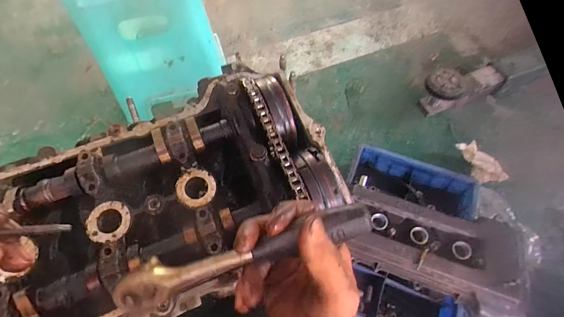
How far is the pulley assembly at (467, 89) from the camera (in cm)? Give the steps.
Endpoints: (419, 105), (503, 74)
Actual span ≈ 27.7 cm
Apparent span = √((503 − 419)² + (105 − 74)²) = 90 px
Focal length ≈ 290 px
Distance = focal length × actual span ÷ apparent span = 290 × 27.7 ÷ 90 = 89.3 cm
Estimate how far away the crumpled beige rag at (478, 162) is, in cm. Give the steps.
Endpoints: (455, 144), (508, 178)
Actual span ≈ 18.5 cm
Apparent span = √((508 − 455)² + (178 − 144)²) = 63 px
Distance = focal length × actual span ÷ apparent span = 290 × 18.5 ÷ 63 = 85.2 cm
